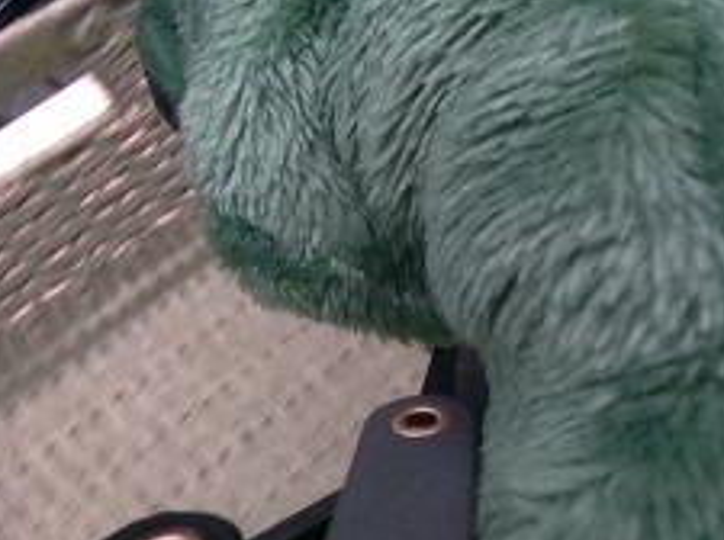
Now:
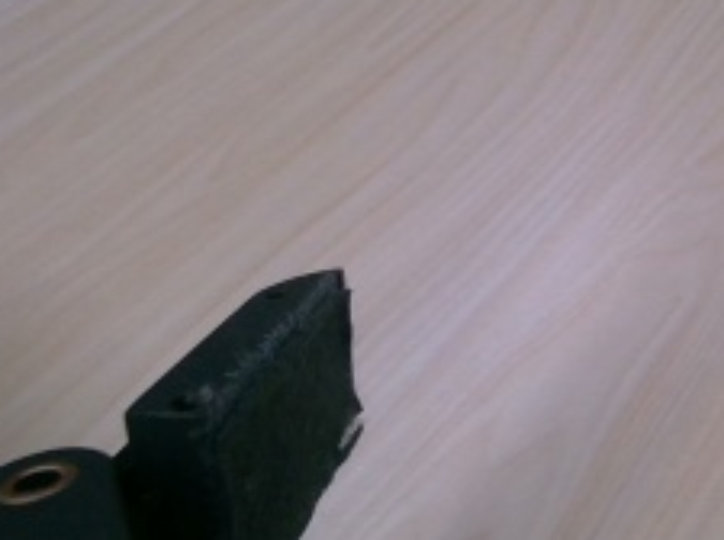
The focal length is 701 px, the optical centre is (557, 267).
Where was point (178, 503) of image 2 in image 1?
on the gripper
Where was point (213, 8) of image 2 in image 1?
out of view
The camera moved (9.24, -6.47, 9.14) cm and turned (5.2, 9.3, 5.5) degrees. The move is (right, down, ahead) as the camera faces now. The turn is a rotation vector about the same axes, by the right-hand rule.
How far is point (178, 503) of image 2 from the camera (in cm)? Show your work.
Same point in image 1: it moves with the camera, so can't triangulate
Depth by eye ≈ 6.4 cm
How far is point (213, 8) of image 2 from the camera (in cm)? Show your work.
Same point in image 1: out of view, so can't triangulate
Depth by eye ≈ 35.6 cm
